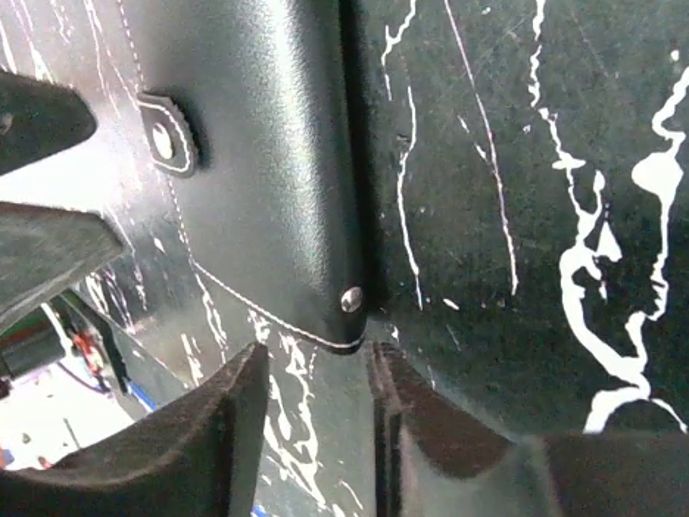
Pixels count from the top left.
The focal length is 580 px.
Q: For this image, determine the depth of the spot at column 569, row 424. Tell me briefly.
A: 12.4 centimeters.
Q: For this image, determine the depth of the spot at column 464, row 202. Tell me briefly.
A: 12.2 centimeters.
Q: For this image, determine the depth of the spot at column 357, row 505. Tell me briefly.
A: 22.3 centimeters.
Q: For this image, determine the depth of the spot at column 432, row 27. Tell me briefly.
A: 11.0 centimeters.
